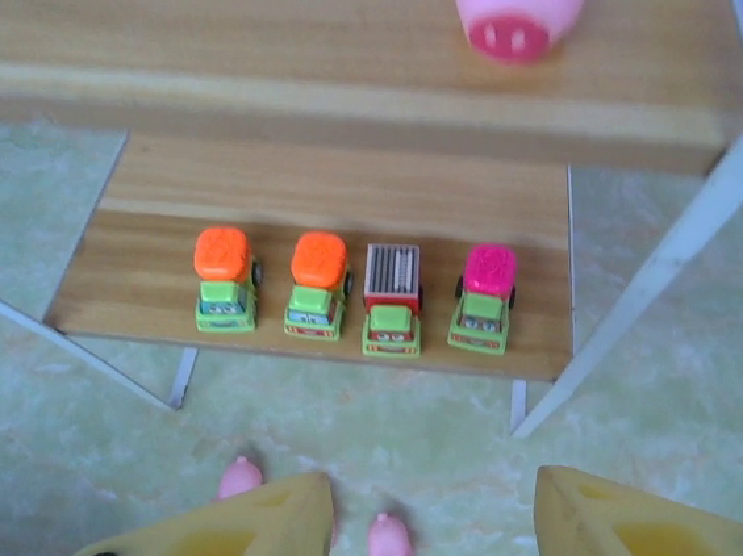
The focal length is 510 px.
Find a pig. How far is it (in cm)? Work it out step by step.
Location: (521, 13)
Endpoints: (460, 20), (576, 20)
Size in pixels = 576 − 460 = 116 px
Actual size ≈ 2.7 cm
Depth = focal length × actual size ÷ size in pixels = 510 × 2.7 ÷ 116 = 11.9 cm
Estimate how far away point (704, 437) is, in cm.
41.3
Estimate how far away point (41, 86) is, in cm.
12.1
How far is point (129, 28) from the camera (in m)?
0.13
